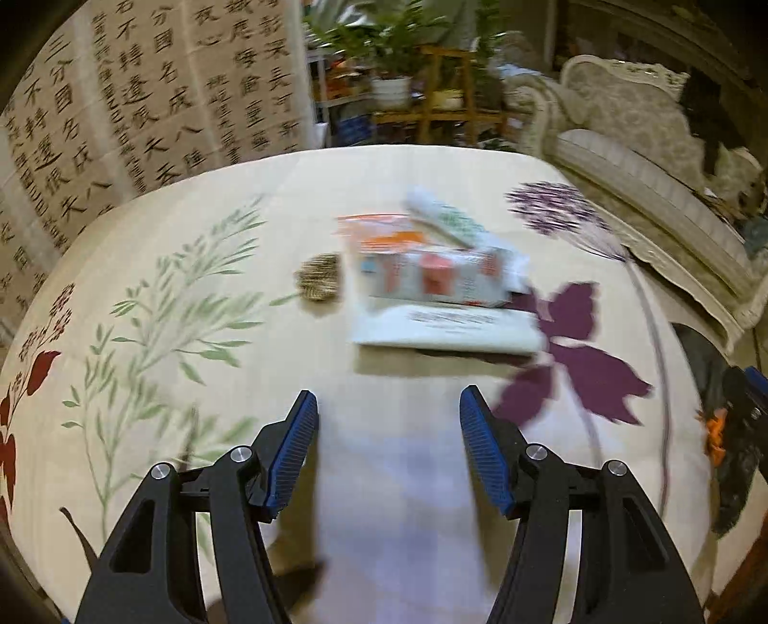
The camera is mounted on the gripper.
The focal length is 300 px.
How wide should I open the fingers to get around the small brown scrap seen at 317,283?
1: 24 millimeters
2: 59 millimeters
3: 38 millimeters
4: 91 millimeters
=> 1
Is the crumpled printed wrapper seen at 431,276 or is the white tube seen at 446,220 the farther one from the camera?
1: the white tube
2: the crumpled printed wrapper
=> 1
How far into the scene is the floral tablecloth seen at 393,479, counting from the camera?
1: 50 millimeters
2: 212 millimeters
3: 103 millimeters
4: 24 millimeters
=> 3
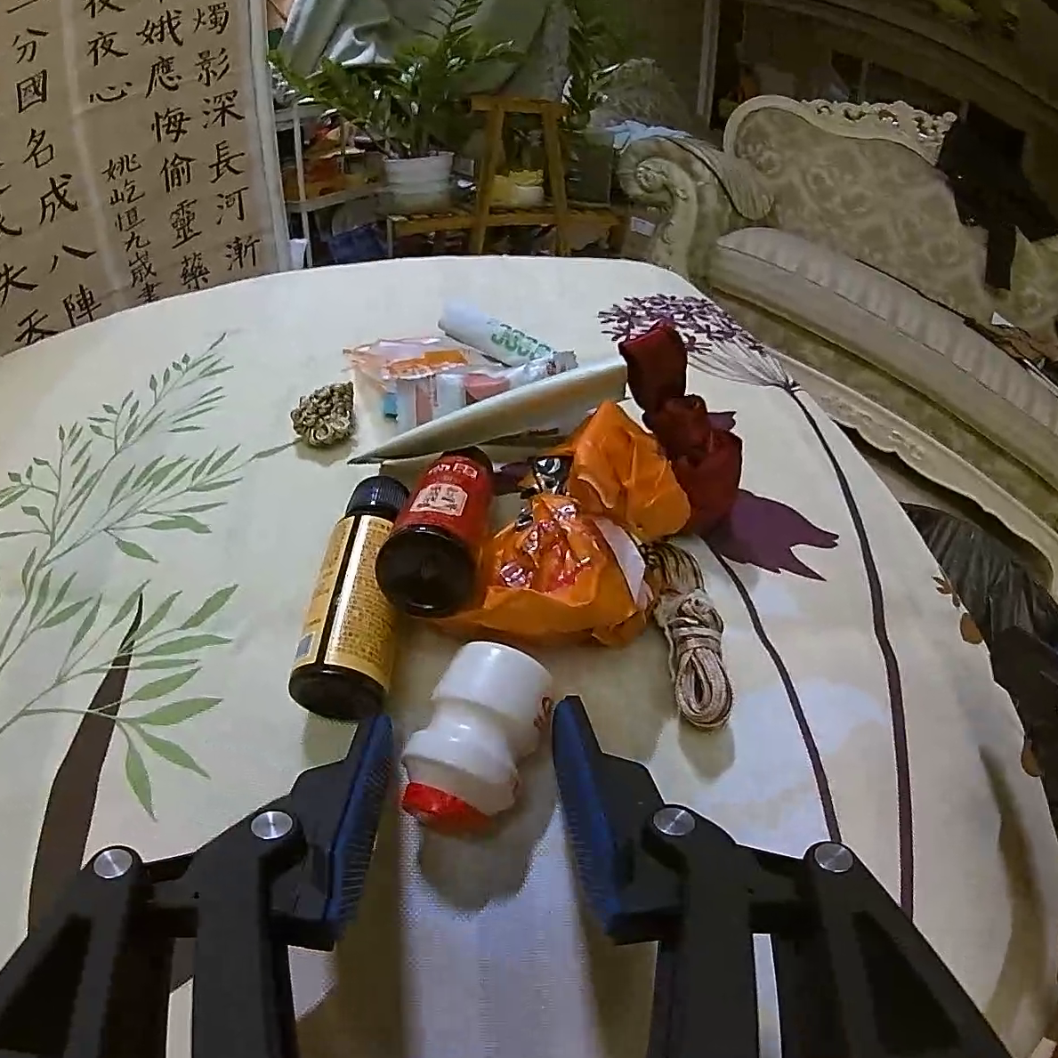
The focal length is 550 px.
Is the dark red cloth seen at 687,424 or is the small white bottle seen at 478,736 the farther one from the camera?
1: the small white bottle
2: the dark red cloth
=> 2
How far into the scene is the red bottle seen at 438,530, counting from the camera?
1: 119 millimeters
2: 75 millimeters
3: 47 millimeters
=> 1
